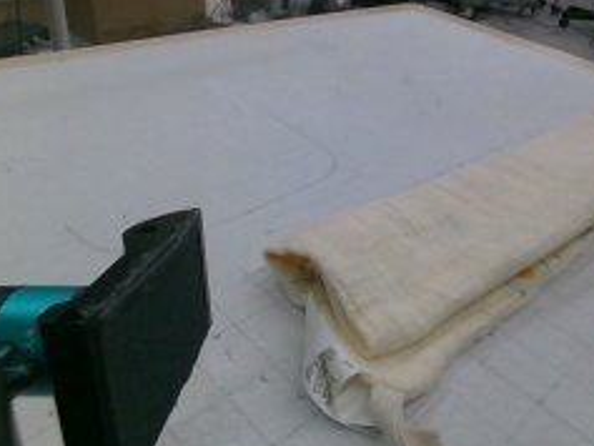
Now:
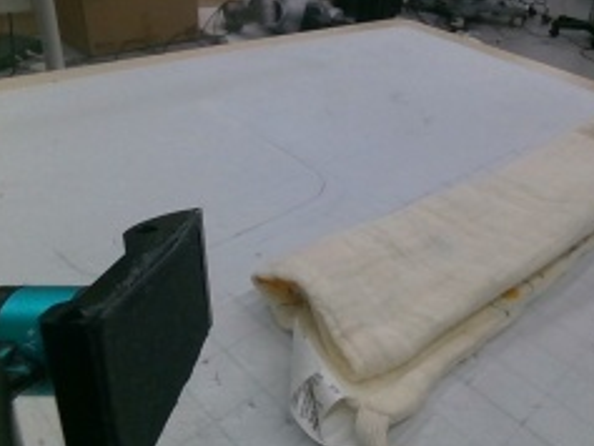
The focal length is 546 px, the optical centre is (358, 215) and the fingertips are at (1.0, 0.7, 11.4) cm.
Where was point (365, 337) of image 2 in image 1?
[380, 313]
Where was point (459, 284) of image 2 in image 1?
[475, 262]
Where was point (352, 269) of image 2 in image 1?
[365, 245]
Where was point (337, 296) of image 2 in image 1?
[350, 272]
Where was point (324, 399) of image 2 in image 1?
[338, 374]
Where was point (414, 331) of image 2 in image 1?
[429, 309]
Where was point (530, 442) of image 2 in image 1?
[547, 421]
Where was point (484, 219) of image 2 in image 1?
[500, 198]
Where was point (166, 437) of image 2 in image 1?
[177, 410]
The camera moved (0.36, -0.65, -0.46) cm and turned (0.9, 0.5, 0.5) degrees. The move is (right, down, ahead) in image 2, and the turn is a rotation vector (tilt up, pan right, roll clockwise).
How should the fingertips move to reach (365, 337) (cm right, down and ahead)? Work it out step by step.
In image 1: (380, 313)
Lens distortion: small
Without the rotation = (380, 313) rotated by (-0.9, -0.5, -0.5) degrees = (376, 322)
Parallax in y = 322 - 337 = -15 px
Pixels from centre = 322 - 215 = 107 px
Depth = (focal length * move down - pixels from centre * move ahead) / parallax = (546 * (-0.65) - 107 * (-0.46)) / (-15) = (-354.9 - (-49.22)) / (-15) = -305.68 / (-15) = 20.4 cm
Right of the camera = (x - centre x) * depth / focal length = (365 - 358) * 20.4 / 546 = 0.3 cm
Down from the camera = (y - centre y) * depth / focal length = (337 - 215) * 20.4 / 546 = 4.6 cm
From the fingertips = (right, down, depth) - fingertips = (0.3, 4.6, 20.4) - (1.0, 0.7, 11.4) = (-0.7, 3.9, 9.0) cm
Between the fingers? no
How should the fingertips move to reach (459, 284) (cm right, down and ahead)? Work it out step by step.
In image 1: (475, 262)
Lens distortion: small
Without the rotation = (475, 262) rotated by (-0.9, -0.5, -0.5) degrees = (471, 270)
Parallax in y = 270 - 284 = -14 px
Pixels from centre = 270 - 215 = 55 px
Depth = (focal length * move down - pixels from centre * move ahead) / parallax = (546 * (-0.65) - 55 * (-0.46)) / (-14) = (-354.9 - (-25.3)) / (-14) = -329.6 / (-14) = 23.5 cm
Right of the camera = (x - centre x) * depth / focal length = (459 - 358) * 23.5 / 546 = 4.3 cm
Down from the camera = (y - centre y) * depth / focal length = (284 - 215) * 23.5 / 546 = 3.0 cm
From the fingertips = (right, down, depth) - fingertips = (4.3, 3.0, 23.5) - (1.0, 0.7, 11.4) = (3.3, 2.3, 12.1) cm
Between the fingers? no
